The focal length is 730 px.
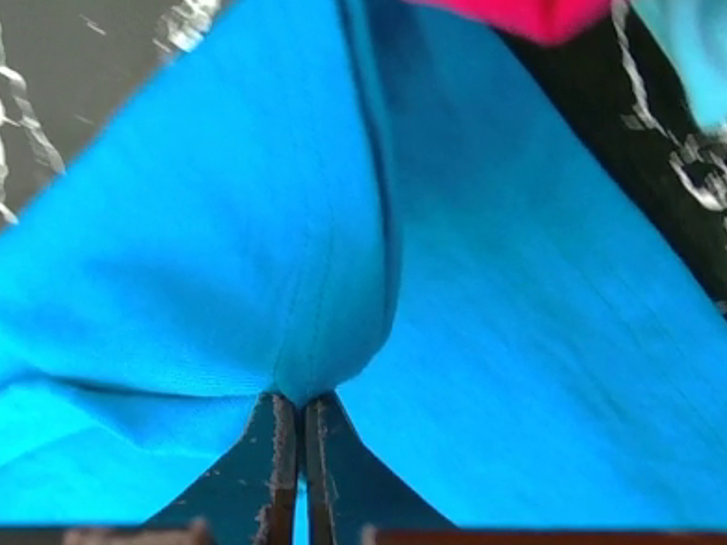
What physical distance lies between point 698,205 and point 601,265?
24 mm

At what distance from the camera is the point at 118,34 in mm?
218

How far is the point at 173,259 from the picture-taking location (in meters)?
0.23

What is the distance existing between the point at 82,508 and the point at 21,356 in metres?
0.08

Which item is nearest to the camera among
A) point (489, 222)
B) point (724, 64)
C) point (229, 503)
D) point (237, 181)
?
point (229, 503)

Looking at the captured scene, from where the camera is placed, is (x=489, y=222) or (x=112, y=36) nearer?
(x=489, y=222)

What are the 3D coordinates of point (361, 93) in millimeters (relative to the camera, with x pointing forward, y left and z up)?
(183, 1, 44)

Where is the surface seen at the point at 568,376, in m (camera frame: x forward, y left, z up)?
(0.188, -0.052, -0.027)

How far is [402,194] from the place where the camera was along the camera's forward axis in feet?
0.62

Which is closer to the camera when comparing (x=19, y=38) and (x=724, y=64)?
(x=724, y=64)

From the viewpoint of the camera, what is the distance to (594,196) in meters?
0.17

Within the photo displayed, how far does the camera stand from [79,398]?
0.27 m

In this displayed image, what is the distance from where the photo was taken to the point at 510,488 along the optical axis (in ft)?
0.68

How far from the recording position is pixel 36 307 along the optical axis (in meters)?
0.27

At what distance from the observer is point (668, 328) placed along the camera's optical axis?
6.80 inches

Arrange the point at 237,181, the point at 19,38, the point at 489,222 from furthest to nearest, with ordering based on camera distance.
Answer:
the point at 19,38 → the point at 237,181 → the point at 489,222

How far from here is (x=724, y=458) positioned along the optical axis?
0.579 ft

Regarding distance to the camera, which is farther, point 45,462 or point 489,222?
point 45,462

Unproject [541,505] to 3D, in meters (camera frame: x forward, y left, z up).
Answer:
(0.204, -0.050, -0.065)

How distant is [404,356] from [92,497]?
18.5 cm

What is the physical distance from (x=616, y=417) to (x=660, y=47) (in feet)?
0.29

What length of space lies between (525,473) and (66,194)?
6.92 inches

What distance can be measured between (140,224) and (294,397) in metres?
0.12
